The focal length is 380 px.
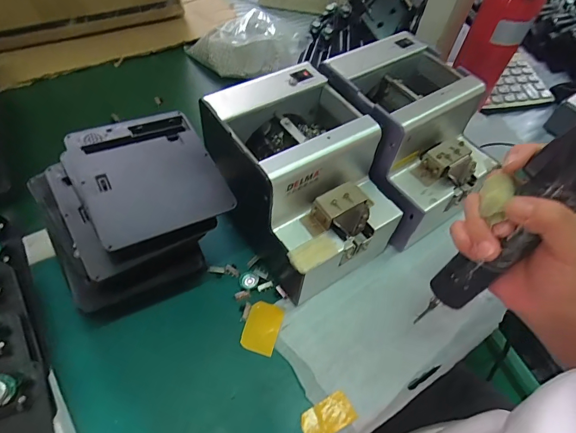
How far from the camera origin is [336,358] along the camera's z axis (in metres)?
0.366

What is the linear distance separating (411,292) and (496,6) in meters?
0.342

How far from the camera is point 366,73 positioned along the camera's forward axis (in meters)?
0.393

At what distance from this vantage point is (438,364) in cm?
37.2

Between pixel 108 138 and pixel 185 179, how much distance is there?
0.081 m

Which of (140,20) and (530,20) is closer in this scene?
(530,20)

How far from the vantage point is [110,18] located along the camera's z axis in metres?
0.632

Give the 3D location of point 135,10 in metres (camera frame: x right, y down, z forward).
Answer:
(-0.258, -0.349, 0.644)

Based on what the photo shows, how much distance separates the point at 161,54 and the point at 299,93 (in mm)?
376

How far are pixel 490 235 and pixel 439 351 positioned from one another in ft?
0.536

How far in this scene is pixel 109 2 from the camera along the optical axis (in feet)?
2.018

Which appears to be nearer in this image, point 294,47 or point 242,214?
point 242,214

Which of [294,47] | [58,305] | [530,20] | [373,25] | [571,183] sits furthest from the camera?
[294,47]

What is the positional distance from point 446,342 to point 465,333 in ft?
0.077

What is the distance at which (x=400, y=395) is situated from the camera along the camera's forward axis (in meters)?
0.353

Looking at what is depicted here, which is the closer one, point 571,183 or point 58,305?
point 571,183

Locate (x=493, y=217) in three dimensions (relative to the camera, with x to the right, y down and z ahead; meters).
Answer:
(0.147, 0.001, 0.273)

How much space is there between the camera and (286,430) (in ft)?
1.089

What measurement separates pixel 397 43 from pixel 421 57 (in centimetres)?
3.2

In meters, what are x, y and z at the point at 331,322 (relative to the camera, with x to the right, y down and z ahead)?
(0.044, 0.106, 0.384)

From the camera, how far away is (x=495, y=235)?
0.272 meters

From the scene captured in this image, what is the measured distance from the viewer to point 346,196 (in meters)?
0.350

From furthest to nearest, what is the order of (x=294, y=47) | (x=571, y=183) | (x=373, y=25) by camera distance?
(x=294, y=47), (x=373, y=25), (x=571, y=183)
